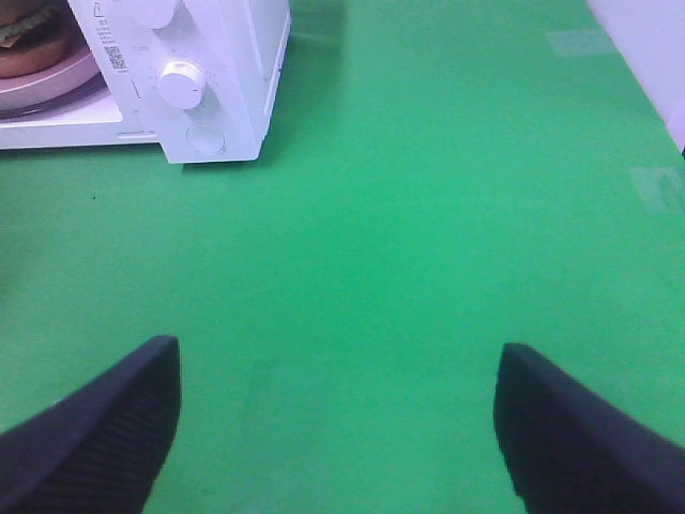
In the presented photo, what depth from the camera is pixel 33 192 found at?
1.791ft

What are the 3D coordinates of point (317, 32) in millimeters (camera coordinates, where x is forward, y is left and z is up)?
(703, 34, 268)

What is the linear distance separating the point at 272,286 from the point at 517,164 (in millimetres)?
262

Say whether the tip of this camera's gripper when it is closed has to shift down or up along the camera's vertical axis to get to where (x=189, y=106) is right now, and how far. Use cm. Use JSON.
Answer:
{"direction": "up", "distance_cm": 14.2}

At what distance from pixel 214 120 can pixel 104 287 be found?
0.174m

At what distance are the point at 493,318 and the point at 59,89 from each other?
0.475 m

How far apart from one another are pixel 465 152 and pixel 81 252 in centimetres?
37.3

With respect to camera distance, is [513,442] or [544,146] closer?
[513,442]

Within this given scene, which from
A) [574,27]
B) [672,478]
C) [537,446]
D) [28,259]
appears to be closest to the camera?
[672,478]

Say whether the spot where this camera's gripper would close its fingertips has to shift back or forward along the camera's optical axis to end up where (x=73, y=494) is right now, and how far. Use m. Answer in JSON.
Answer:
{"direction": "back", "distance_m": 0.049}

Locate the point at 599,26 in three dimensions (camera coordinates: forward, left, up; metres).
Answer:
(0.657, -0.312, 0.257)

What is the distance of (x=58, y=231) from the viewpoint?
19.93 inches

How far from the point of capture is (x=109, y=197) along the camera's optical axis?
0.531m

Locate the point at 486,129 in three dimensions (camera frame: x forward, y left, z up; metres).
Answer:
(0.553, -0.148, 0.112)

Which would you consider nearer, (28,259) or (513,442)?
(513,442)

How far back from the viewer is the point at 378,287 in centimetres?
43.7

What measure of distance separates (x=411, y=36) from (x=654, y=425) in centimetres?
50.9

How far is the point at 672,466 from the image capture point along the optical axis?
0.075m

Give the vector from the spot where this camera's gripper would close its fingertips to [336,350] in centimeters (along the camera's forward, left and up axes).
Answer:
(28.3, 0.5, -5.4)

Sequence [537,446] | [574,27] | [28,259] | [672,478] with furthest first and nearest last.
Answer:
[574,27], [28,259], [537,446], [672,478]

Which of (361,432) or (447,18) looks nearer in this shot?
(361,432)

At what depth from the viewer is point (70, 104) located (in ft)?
1.842

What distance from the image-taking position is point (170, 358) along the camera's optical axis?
4.36 inches

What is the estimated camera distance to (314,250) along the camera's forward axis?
46.7 cm

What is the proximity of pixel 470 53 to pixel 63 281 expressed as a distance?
0.503 meters

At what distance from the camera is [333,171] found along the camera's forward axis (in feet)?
1.736

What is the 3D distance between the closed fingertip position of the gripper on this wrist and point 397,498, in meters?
0.254
